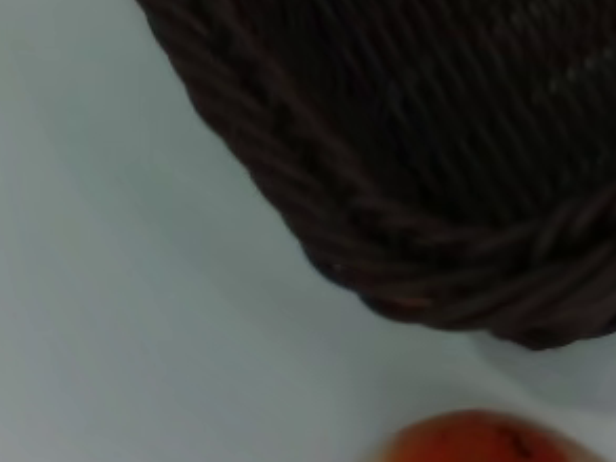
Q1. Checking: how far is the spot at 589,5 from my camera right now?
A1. Approx. 32.6 centimetres.

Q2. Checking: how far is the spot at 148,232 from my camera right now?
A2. Approx. 32.1 centimetres.

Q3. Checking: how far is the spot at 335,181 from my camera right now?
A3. Approx. 21.1 centimetres.

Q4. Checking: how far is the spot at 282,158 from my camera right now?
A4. Approx. 21.7 centimetres.

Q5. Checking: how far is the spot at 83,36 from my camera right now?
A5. Approx. 35.4 centimetres.

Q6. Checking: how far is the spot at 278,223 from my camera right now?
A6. Approx. 31.8 centimetres.

